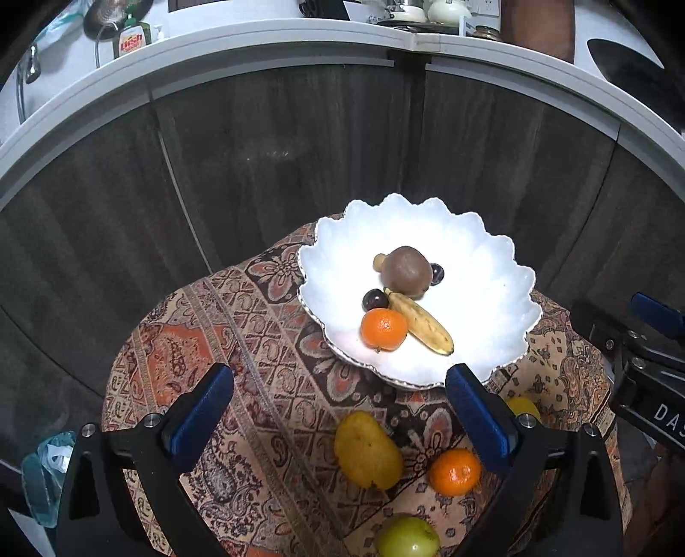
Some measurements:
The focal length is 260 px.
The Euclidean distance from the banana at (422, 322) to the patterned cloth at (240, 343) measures 0.20 m.
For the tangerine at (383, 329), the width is 0.05 m.
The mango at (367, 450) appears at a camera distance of 0.18 m.
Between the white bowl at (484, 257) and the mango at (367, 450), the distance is 0.29 m.
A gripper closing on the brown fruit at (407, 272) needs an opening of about 0.06 m.
